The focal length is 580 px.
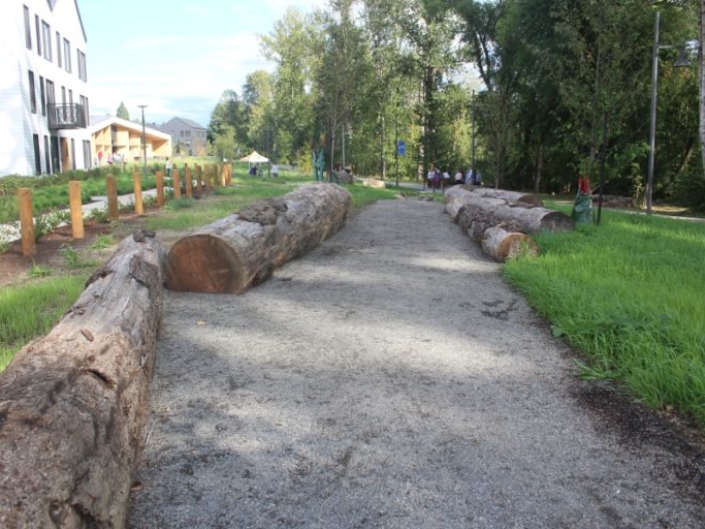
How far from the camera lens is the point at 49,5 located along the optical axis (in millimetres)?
30703

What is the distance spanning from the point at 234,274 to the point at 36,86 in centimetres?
2715

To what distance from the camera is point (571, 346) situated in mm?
4606

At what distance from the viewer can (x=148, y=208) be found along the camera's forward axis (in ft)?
48.5

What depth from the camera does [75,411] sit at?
92.8 inches

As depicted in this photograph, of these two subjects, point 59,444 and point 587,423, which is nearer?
point 59,444

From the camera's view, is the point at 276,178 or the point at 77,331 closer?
the point at 77,331

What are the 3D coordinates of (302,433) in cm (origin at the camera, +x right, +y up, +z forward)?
(-27, -91, 311)

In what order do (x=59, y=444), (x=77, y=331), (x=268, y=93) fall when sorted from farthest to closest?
(x=268, y=93) → (x=77, y=331) → (x=59, y=444)

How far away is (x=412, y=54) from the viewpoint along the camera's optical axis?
1574 inches

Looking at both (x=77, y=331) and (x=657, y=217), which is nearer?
(x=77, y=331)

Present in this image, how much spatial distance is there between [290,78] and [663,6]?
109 ft

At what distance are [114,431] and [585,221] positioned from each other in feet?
35.8

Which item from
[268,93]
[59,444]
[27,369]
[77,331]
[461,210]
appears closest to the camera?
[59,444]

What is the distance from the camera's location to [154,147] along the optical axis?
69539 mm

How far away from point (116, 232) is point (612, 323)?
810 centimetres

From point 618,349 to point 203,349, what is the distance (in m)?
3.07

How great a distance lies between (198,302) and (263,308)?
0.70 metres

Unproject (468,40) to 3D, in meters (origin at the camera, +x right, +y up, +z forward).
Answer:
(7.57, 14.67, 38.24)

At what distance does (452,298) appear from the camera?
6197mm

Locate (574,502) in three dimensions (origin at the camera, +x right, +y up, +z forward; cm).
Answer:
(96, -103, 253)

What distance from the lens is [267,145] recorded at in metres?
63.9

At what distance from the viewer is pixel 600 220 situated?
39.6 ft
